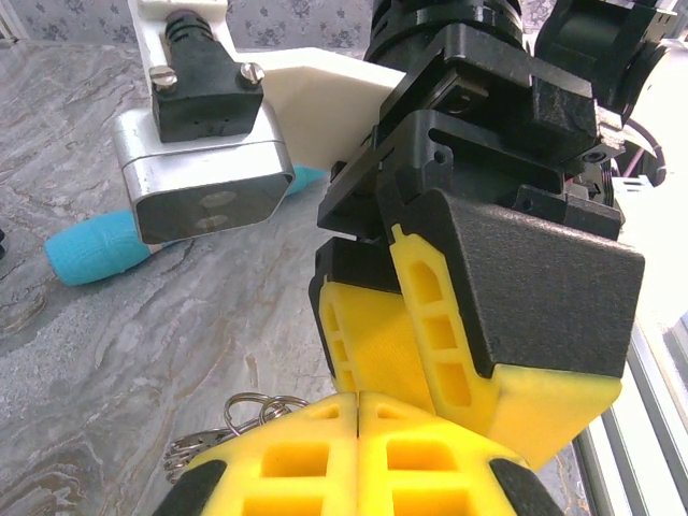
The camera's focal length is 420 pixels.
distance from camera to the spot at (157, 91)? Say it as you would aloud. nine centimetres
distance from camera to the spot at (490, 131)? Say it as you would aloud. ten centimetres
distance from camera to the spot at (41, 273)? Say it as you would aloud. thirty-three centimetres
